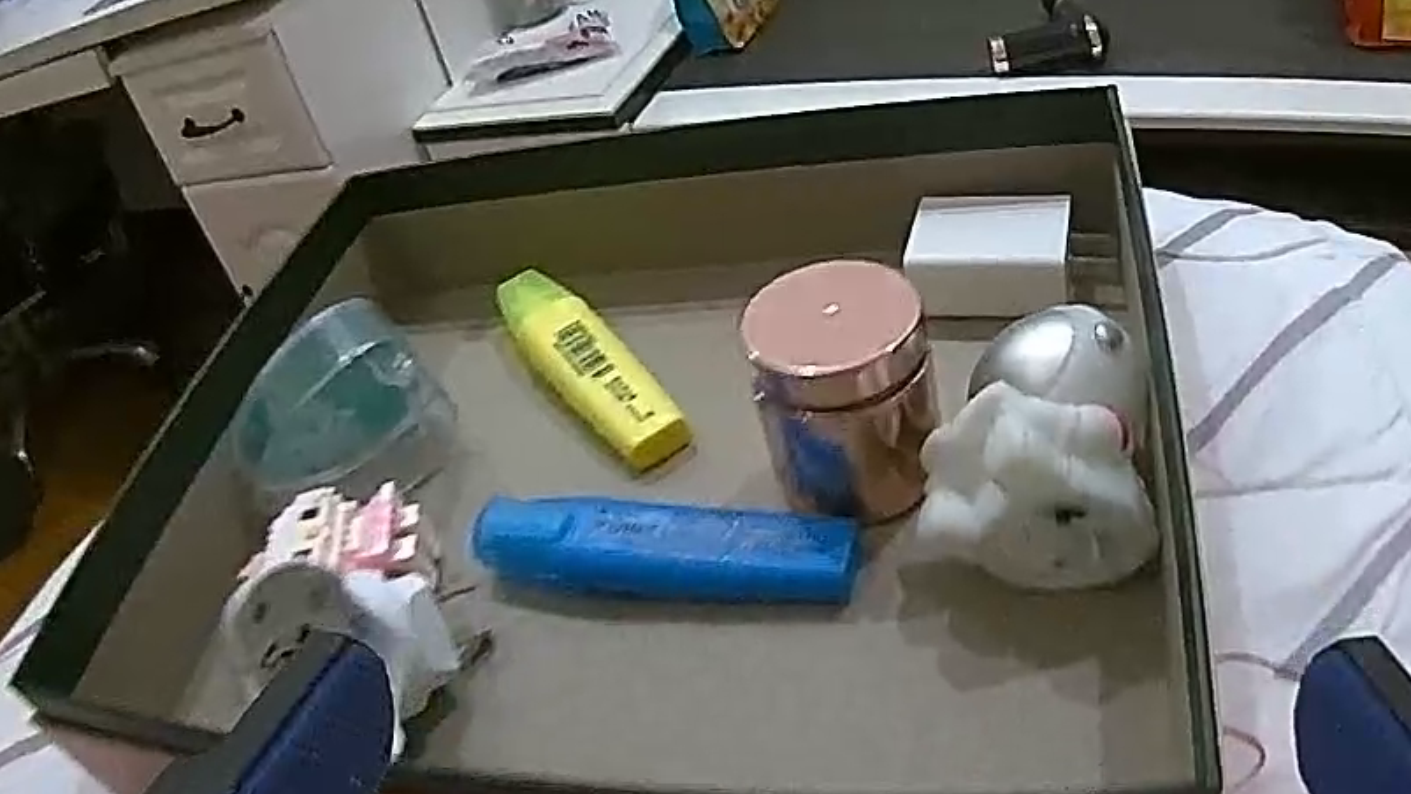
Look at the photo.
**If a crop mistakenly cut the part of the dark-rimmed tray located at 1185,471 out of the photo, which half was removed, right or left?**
Right.

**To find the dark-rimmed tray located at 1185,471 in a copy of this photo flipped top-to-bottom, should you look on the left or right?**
Right.

